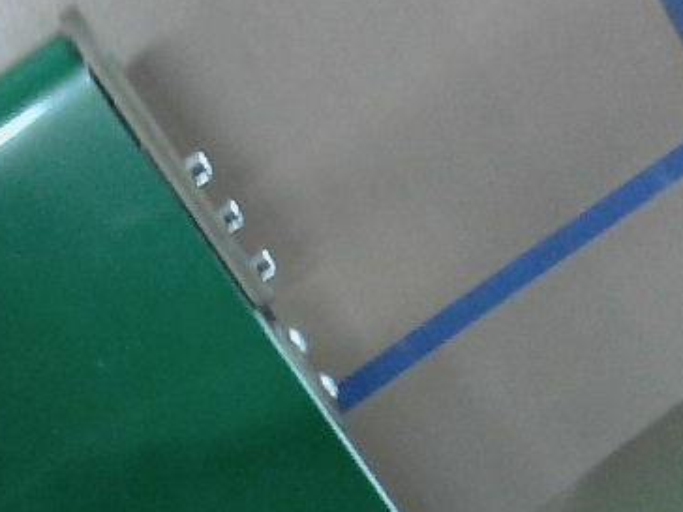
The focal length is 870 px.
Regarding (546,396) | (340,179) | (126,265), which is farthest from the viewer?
(546,396)

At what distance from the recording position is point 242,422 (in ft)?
0.705

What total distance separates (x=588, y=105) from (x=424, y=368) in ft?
0.336

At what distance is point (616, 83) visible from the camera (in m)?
0.297

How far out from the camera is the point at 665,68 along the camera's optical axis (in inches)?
11.81

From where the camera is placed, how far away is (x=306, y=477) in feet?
0.724

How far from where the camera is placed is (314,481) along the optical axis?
0.221 m

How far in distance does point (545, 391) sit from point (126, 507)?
0.159 metres

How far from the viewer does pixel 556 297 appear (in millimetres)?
305

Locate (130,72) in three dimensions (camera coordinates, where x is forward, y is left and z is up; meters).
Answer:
(0.261, 0.065, 0.056)

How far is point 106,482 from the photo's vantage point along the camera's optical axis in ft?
0.688

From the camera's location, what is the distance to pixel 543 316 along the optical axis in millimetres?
305

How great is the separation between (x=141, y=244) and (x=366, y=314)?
0.107 metres

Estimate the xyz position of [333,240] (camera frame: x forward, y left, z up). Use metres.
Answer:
(0.284, 0.003, 0.005)

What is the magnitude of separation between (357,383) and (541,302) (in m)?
0.069

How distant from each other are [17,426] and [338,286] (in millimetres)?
118

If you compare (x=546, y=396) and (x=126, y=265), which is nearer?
(x=126, y=265)

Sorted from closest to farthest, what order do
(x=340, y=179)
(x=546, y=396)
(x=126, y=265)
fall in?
(x=126, y=265)
(x=340, y=179)
(x=546, y=396)

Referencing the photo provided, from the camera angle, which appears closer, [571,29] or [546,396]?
[571,29]

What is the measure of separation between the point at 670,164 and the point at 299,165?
0.128 m

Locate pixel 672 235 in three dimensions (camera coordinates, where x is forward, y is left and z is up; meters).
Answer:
(0.311, -0.113, 0.007)

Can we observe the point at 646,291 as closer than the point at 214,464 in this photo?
No

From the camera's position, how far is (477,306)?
0.299 m
